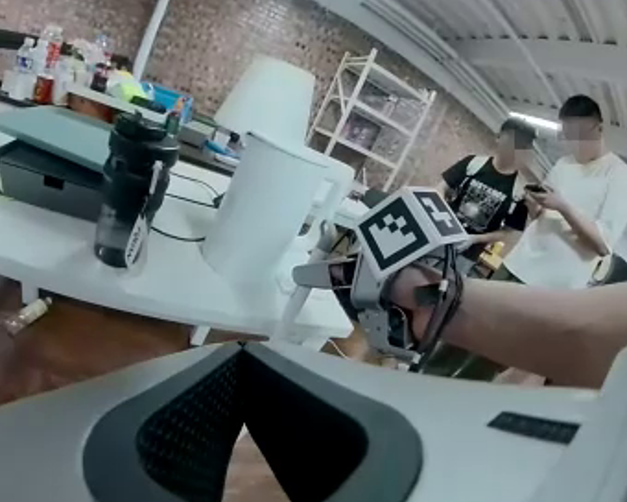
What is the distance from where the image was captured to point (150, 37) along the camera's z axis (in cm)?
188.7

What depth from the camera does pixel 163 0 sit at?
173.8 cm

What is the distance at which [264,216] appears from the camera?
15.62 inches

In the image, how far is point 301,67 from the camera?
283.1cm

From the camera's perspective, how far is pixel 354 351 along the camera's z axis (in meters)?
1.718

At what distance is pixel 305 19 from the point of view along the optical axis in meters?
2.536

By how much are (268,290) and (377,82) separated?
3473 mm

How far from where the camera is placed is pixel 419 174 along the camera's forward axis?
4258 mm

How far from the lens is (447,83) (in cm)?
364.4

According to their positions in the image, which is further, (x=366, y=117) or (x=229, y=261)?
(x=366, y=117)

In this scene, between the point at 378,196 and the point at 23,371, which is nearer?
the point at 23,371

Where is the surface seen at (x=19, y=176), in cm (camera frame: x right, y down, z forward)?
(-42.8, -9.3, 25.7)

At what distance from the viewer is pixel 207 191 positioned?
67.4 cm

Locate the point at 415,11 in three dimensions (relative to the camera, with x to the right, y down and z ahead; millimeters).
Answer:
(1525, -2981, 2850)

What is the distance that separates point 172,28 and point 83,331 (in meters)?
2.928

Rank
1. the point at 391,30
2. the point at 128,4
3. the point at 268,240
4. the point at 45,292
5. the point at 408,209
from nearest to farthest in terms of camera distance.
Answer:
the point at 408,209 → the point at 268,240 → the point at 45,292 → the point at 128,4 → the point at 391,30

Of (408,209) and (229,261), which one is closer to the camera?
(408,209)

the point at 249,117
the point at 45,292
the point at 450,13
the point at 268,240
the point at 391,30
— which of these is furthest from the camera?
the point at 391,30

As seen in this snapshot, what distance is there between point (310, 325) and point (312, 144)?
3270mm

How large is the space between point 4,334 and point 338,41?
12.785ft

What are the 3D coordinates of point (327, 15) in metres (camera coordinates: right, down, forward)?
(0.306, -2.704, 2.603)

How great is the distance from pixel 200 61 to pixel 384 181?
3.022 m

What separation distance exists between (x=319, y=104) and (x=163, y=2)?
213.4 cm
